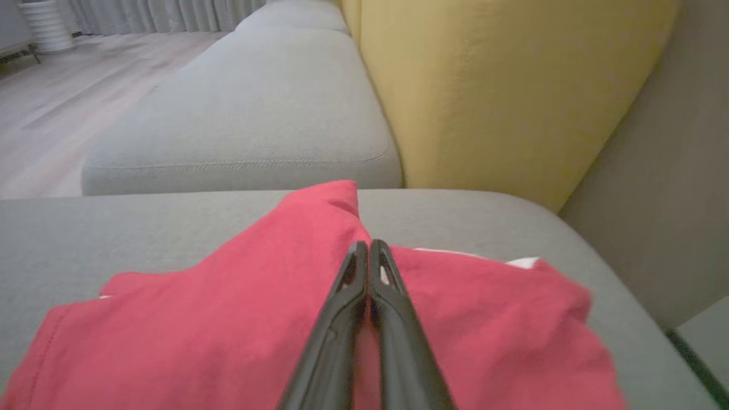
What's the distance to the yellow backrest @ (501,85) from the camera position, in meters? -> roughly 0.359 m
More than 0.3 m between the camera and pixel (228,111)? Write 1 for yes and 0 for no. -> 1
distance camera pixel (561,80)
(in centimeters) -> roughly 35.8 cm
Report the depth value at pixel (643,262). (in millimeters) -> roughly 413 mm
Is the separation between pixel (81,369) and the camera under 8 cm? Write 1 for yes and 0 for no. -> 0
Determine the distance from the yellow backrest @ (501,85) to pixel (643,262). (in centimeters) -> roughly 34.8 cm
